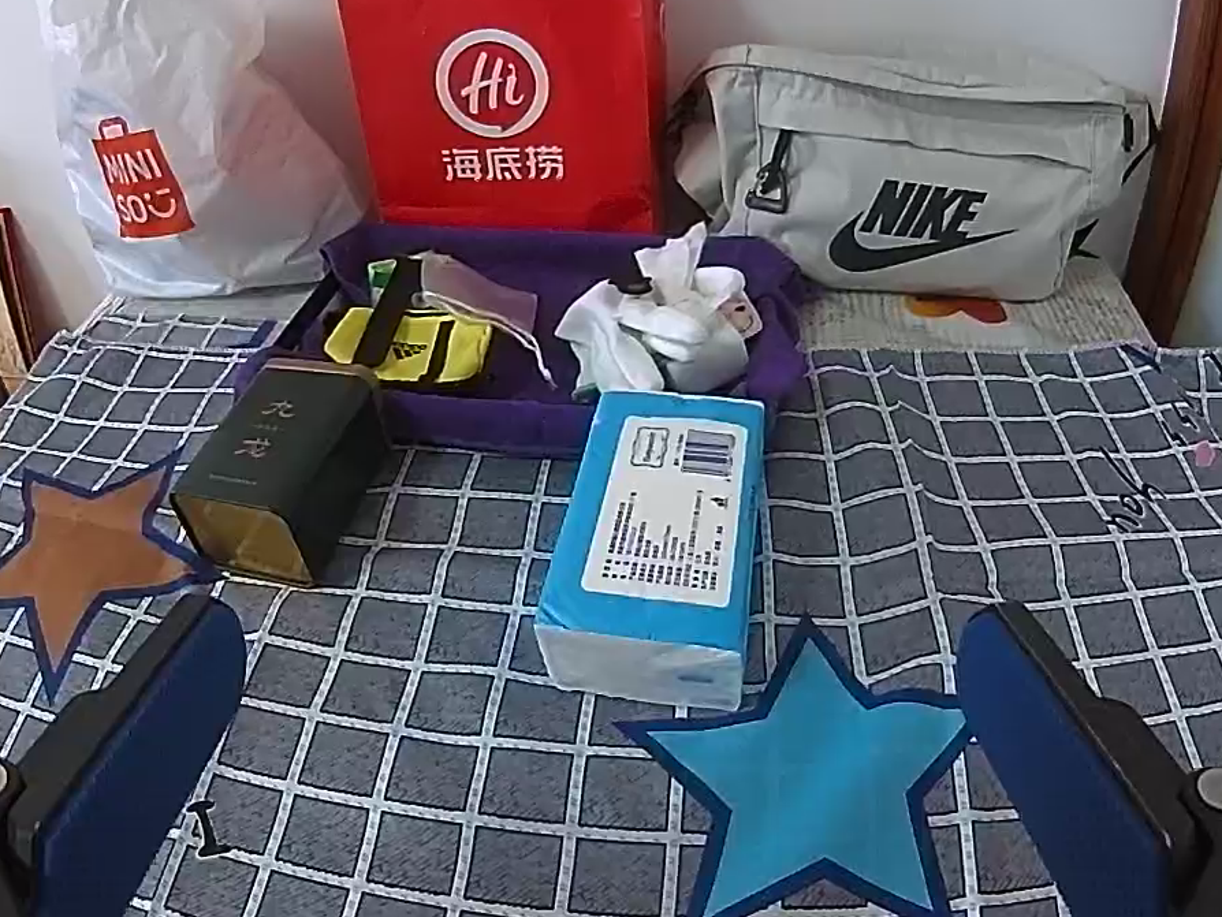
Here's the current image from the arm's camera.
> Edge to edge, how wide is the blue tissue pack, in cm? Number only.
8.9
> Given the red paper bag near x=505, y=40 and the purple tray, return the one closer to the camera.
purple tray
> How far away from the viewer does the grey Nike bag near x=953, y=175 sit, in cm? Number only.
56.9
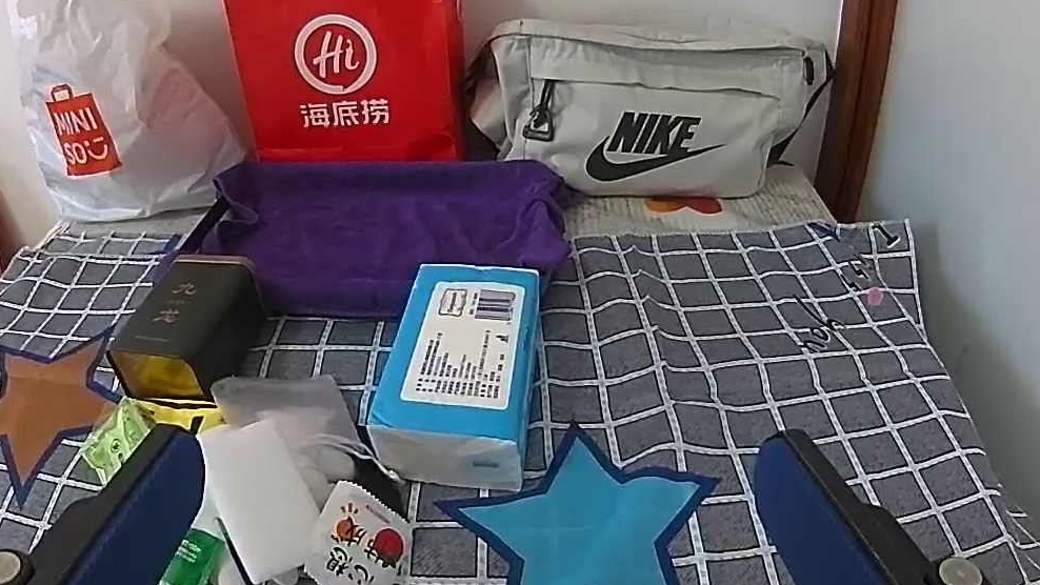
> Given the gray checked cloth and the blue star near x=585, y=539, return the one closer to the camera.
blue star
> How far away from the viewer does the blue tissue box sit, in cm? Number only.
37.3
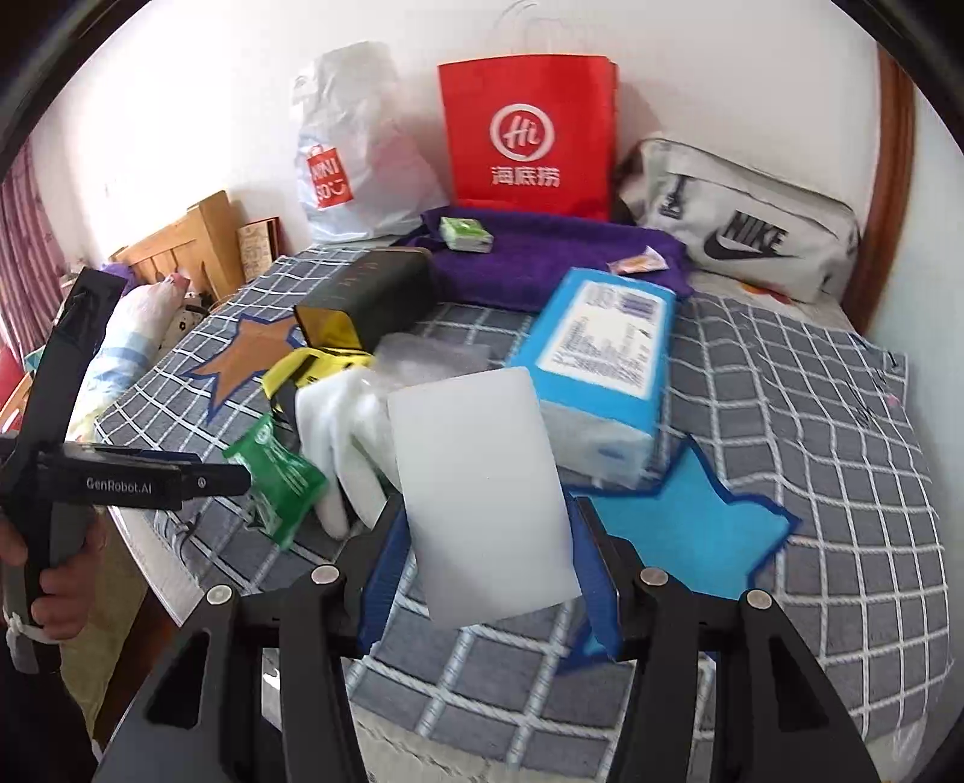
> Given the white foam block and the green packet near x=286, y=482, return the one closer to the camera.
white foam block
> How far away from the viewer does the blue tissue pack sit, in cm? Number only.
21.1
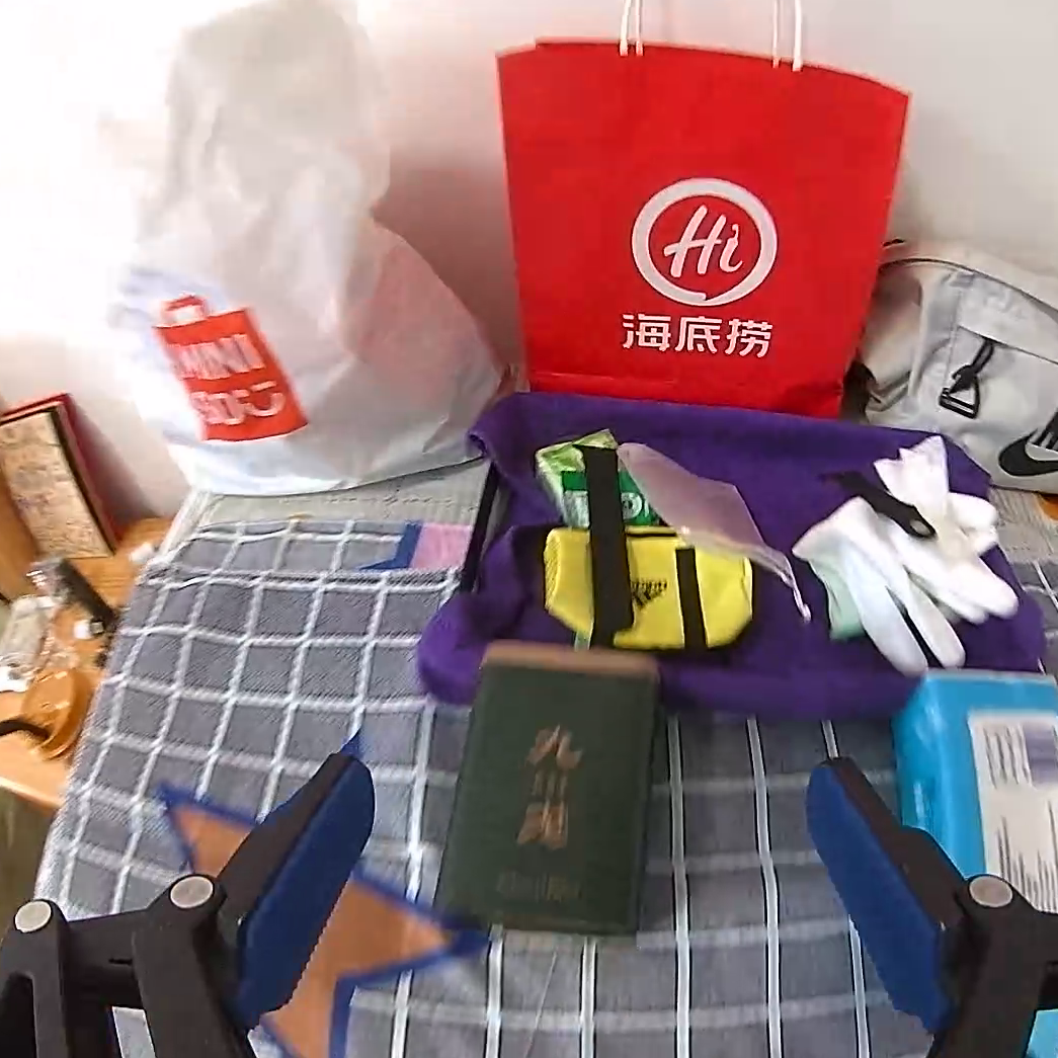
> Given the purple towel near x=783, y=668 and the green packet, return the one closer to the camera.
purple towel
> How far away from the viewer does the yellow pouch sit, in cm? Number only.
32.4
